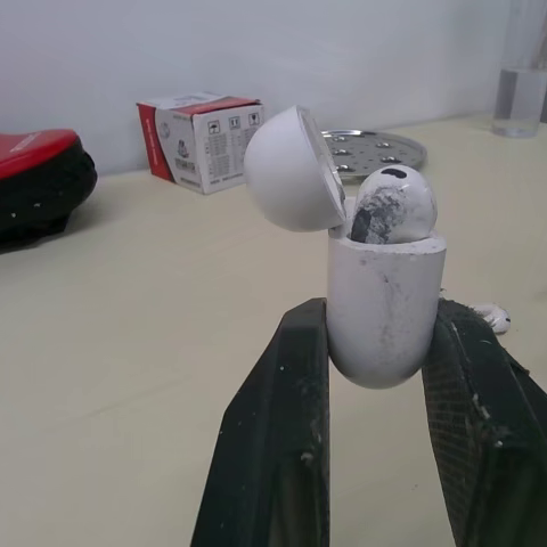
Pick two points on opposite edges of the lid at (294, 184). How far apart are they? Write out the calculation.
True size ≈ 2.0 cm
Opposite edges: (270, 119), (312, 231)
Size in pixels = √((312 − 270)² + (231 − 119)²) = 120 px
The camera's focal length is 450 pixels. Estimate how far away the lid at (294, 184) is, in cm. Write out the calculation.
Depth = focal length × true size / size in pixels = 450 × 2.0 / 120 = 7.5 cm
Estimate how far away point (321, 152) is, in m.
0.076
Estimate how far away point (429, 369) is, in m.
0.082
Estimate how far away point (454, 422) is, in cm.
6.9
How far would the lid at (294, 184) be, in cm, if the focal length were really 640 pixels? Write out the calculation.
Depth = focal length × true size / size in pixels = 640 × 2.0 / 120 = 10.7 cm
